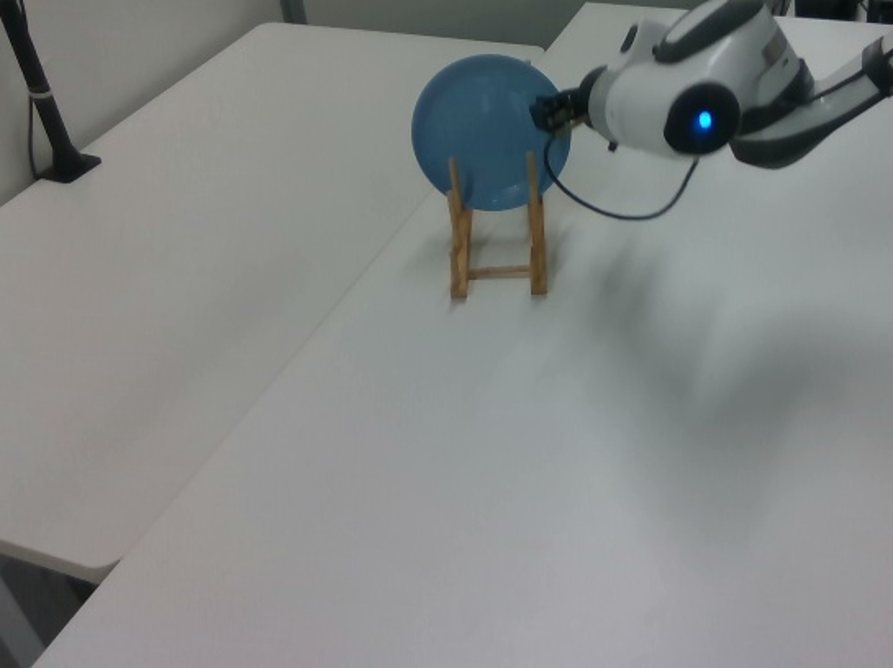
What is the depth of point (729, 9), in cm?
92.5
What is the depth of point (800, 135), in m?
0.961
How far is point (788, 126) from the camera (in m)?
0.956
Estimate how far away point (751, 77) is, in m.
0.915
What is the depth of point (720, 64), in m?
0.900
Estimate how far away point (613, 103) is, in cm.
98.4
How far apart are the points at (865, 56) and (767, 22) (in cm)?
10.5
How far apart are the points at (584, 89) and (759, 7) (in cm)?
21.5
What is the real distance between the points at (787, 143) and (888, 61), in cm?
11.6
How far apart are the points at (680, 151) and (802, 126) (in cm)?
13.8
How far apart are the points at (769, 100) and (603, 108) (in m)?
0.162
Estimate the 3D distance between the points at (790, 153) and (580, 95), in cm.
23.6
